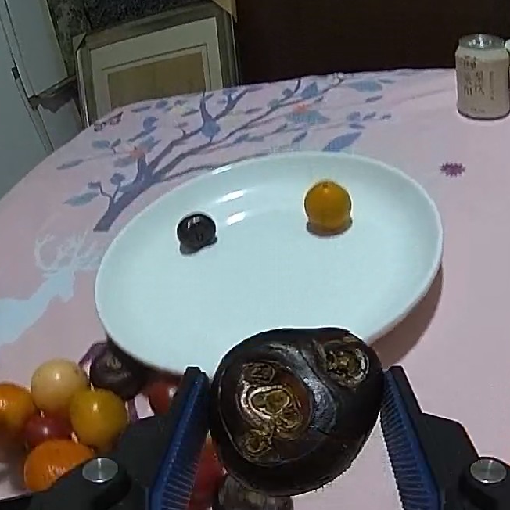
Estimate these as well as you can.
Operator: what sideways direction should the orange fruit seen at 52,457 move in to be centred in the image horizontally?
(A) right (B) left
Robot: (A)
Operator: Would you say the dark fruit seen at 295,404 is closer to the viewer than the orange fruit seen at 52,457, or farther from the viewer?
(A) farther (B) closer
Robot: (B)
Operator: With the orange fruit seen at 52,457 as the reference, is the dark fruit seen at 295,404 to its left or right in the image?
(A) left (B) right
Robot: (B)
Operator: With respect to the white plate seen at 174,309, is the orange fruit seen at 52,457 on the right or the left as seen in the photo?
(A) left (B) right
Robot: (A)
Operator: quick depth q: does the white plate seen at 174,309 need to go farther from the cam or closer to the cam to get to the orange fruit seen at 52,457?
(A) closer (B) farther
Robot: (A)
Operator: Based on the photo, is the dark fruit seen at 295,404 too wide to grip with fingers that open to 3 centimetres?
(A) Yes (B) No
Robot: (A)
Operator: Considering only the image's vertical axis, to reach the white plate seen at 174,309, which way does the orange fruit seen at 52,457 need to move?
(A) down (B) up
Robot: (B)
